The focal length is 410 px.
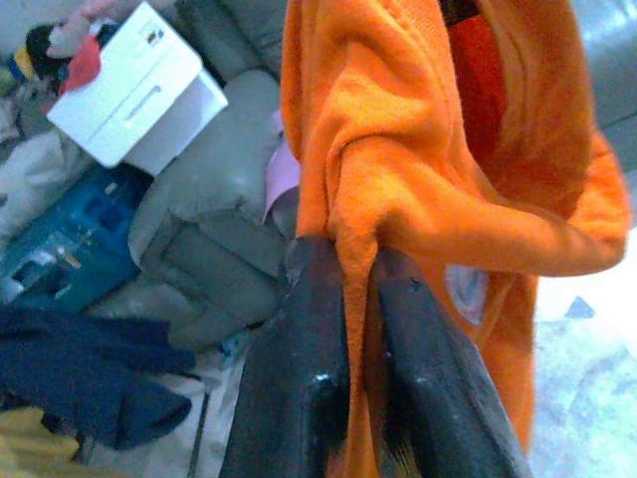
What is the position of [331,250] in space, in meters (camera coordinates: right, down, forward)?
(0.002, 0.002, 0.078)

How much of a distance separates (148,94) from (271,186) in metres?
0.37

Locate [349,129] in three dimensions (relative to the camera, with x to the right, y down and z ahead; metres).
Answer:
(0.006, -0.024, 0.088)

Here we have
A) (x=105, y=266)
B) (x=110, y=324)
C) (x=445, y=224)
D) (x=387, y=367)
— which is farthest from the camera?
(x=105, y=266)

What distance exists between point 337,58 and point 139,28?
3.094 feet

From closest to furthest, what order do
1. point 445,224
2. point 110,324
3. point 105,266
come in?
1. point 445,224
2. point 110,324
3. point 105,266

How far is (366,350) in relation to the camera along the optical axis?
7.6 centimetres

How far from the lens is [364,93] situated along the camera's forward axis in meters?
0.09

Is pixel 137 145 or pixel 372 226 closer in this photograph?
pixel 372 226

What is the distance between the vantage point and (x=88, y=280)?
1.06m

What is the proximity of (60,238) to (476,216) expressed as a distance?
1081mm

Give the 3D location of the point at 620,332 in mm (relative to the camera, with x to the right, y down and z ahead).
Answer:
(554, 169, 738)

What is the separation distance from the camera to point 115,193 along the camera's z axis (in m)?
1.00

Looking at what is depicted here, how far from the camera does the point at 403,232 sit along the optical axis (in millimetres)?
88

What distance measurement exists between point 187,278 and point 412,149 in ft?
3.31

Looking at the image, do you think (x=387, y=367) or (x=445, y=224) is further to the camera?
(x=445, y=224)

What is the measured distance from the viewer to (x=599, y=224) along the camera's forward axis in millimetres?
167

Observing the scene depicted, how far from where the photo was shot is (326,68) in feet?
0.34

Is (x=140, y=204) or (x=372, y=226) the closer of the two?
(x=372, y=226)

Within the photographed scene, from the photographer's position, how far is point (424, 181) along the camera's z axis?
9.2cm

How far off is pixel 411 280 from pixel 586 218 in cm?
13.8

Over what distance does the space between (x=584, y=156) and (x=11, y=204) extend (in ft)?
4.05

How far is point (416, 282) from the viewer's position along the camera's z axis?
0.07 meters
